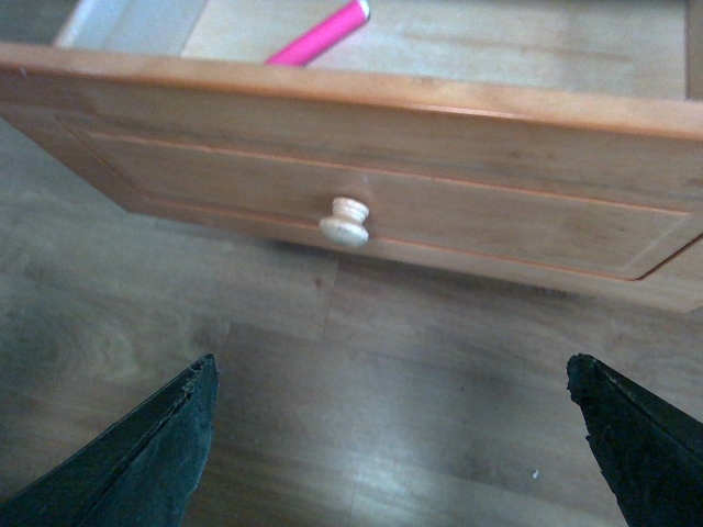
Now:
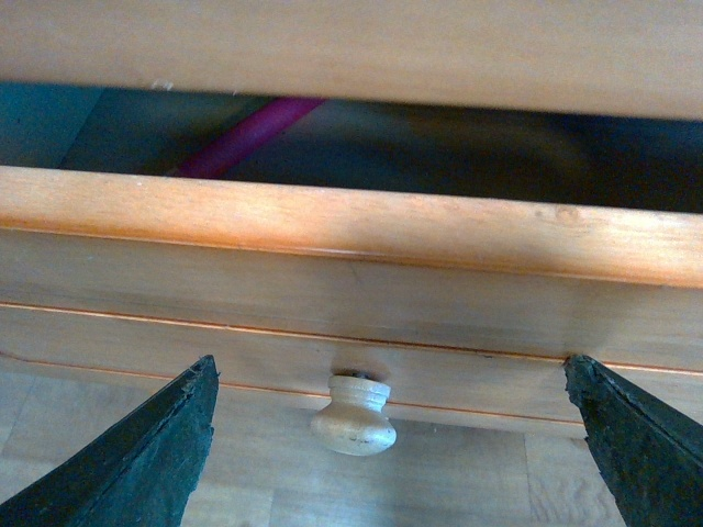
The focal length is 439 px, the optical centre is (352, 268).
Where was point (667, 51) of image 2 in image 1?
out of view
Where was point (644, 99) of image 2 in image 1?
out of view
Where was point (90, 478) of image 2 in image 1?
on the gripper
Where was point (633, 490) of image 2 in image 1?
on the gripper
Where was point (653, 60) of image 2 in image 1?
out of view
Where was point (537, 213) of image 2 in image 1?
moved
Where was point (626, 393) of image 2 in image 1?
on the gripper
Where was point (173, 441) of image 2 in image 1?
on the gripper
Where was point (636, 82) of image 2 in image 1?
out of view
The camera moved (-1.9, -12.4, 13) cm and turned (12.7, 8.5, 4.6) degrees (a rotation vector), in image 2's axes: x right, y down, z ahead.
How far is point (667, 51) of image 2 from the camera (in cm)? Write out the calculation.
Same point in image 1: out of view, so can't triangulate
Estimated depth: about 6.2 cm
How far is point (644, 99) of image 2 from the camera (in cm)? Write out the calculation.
Same point in image 1: out of view, so can't triangulate
Estimated depth: about 6.9 cm
